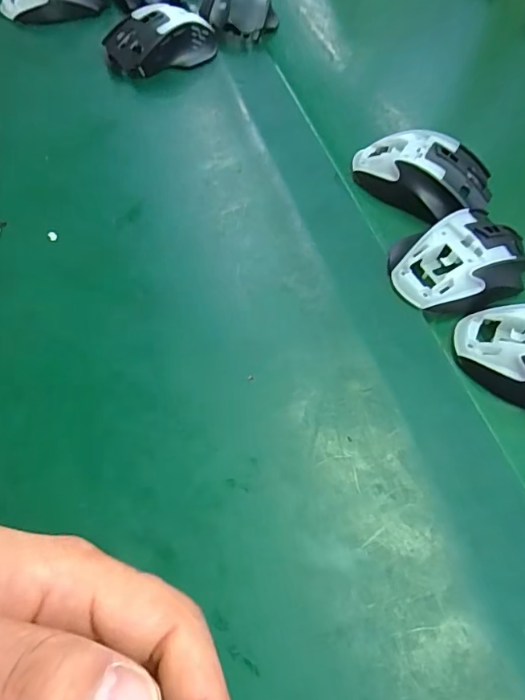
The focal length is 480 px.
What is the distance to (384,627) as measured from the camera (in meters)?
0.240

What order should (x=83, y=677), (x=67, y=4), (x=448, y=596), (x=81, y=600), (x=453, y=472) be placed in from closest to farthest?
(x=83, y=677)
(x=81, y=600)
(x=448, y=596)
(x=453, y=472)
(x=67, y=4)

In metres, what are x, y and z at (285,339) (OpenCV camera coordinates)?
(0.016, -0.007, 0.324)

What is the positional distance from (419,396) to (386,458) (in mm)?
51

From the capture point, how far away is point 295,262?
35.6 cm

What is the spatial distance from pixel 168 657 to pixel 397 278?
28.0 cm

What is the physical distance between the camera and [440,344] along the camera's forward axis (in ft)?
1.093

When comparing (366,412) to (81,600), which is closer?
(81,600)

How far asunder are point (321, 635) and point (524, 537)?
4.89 inches

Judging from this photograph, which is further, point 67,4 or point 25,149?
point 67,4

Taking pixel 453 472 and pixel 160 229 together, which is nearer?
pixel 453 472

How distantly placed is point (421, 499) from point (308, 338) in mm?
123

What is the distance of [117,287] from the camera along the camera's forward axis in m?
0.343

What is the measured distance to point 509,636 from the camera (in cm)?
23.9

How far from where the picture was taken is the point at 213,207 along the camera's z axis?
0.385m

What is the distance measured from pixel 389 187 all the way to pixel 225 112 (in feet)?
0.560

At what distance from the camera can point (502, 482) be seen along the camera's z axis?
28.0cm

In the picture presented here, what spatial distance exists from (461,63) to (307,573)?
33.37 inches

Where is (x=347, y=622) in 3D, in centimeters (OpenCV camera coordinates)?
(4.3, 13.7, 24.0)

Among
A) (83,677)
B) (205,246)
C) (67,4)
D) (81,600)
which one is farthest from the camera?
(67,4)

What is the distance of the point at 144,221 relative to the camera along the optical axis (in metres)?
0.378

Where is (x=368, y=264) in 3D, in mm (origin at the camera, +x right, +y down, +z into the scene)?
(80, -65, 360)

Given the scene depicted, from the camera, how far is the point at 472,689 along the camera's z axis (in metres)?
0.228
